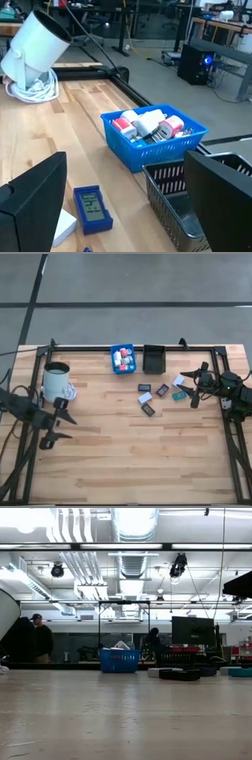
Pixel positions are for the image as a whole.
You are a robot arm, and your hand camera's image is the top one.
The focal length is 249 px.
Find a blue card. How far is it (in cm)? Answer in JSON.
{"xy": [91, 209], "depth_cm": 30.4}
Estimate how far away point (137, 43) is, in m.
4.741
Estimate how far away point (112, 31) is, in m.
4.501
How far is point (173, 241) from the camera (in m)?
0.277
